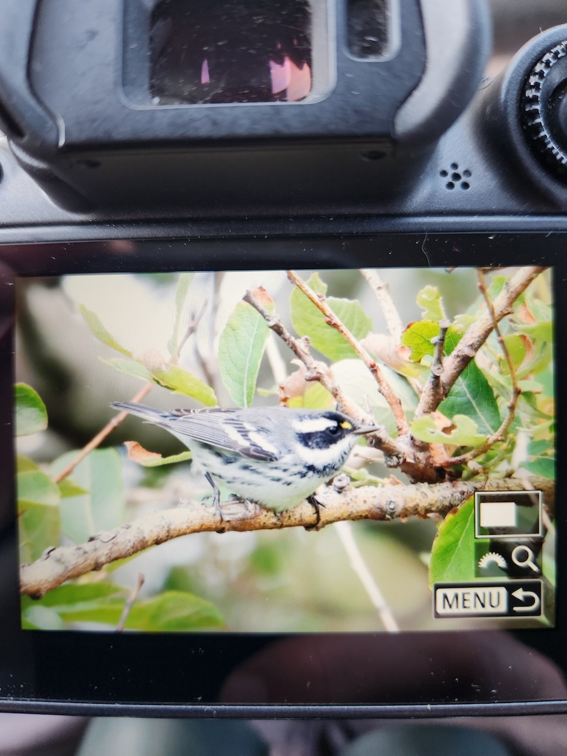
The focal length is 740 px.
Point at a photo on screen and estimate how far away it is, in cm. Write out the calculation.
Location: (298, 455)
Edge pixels: (18, 455), (551, 447)
Size in pixels = sqrt((551 - 18)^2 + (455 - 447)^2) = 533 px
Actual size ≈ 6.3 cm
Distance from the camera = focal length * actual size / size in pixels = 740 * 6.3 / 533 = 8.7 cm
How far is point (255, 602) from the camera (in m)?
0.09
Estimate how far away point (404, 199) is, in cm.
8.5
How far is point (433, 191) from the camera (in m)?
0.09
